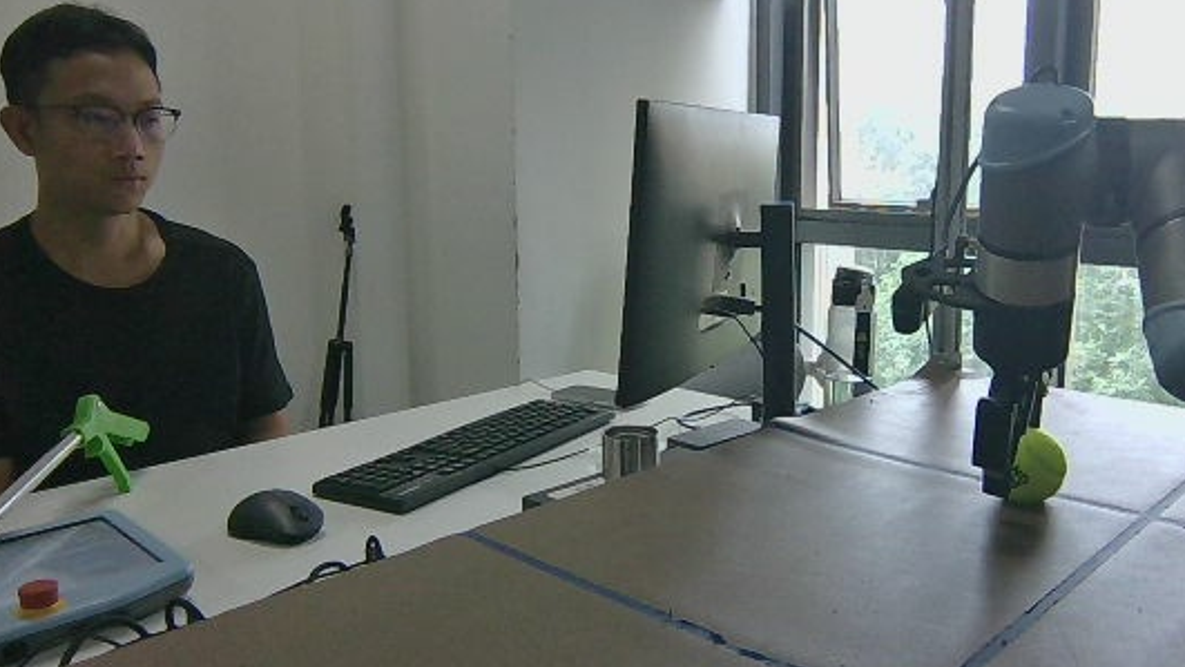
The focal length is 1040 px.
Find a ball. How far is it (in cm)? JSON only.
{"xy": [1041, 465], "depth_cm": 87.4}
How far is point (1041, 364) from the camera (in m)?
0.775
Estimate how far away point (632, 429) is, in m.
1.041
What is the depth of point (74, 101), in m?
1.276
